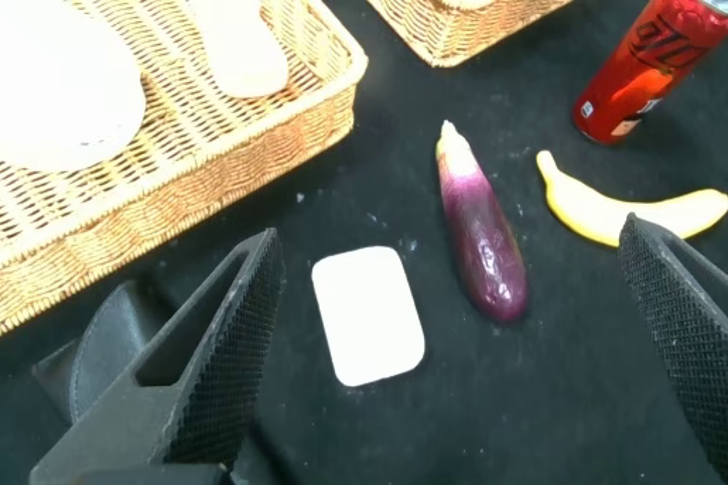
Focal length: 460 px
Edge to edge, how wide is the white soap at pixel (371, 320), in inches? 2.3
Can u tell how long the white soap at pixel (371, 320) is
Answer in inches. 3.4
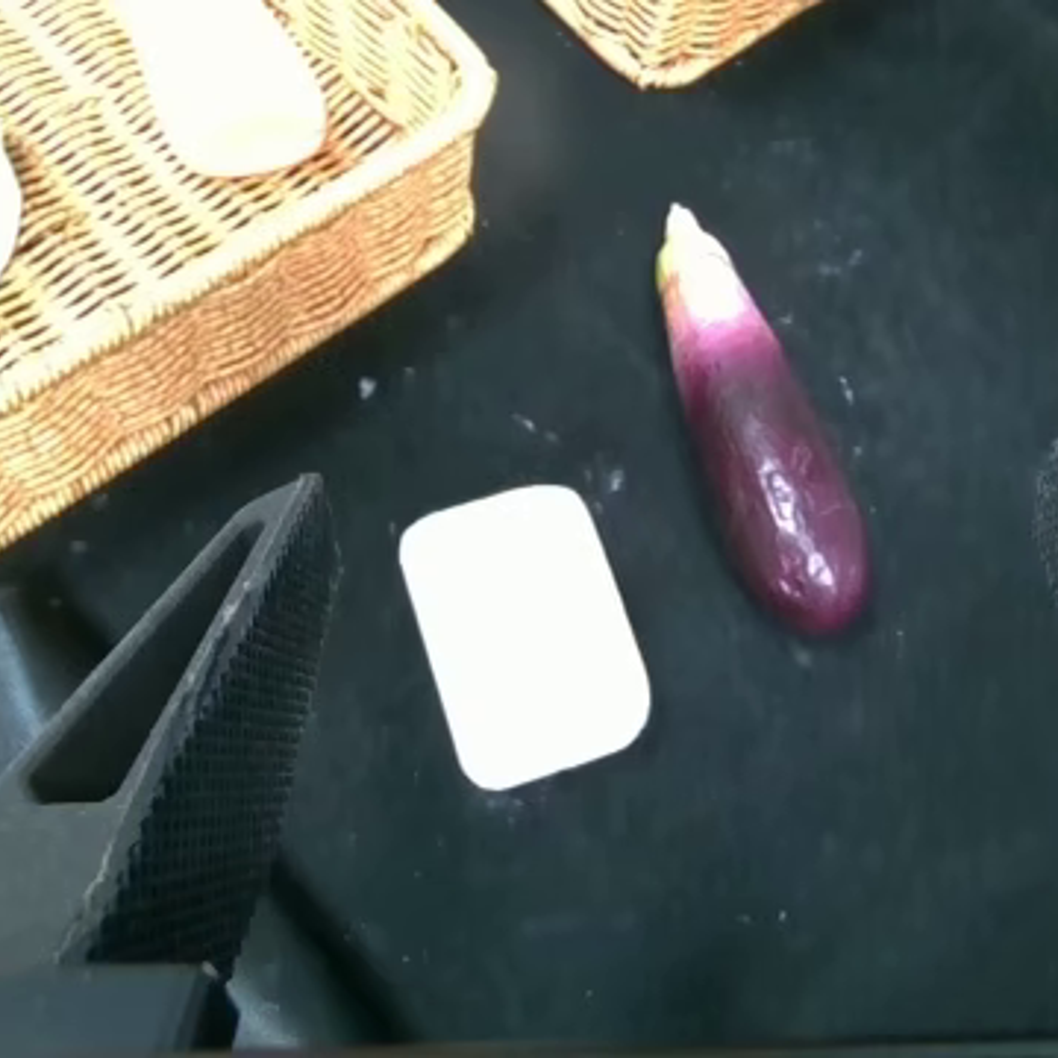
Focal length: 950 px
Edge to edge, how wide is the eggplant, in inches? 1.6
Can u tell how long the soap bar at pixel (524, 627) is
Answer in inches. 3.4
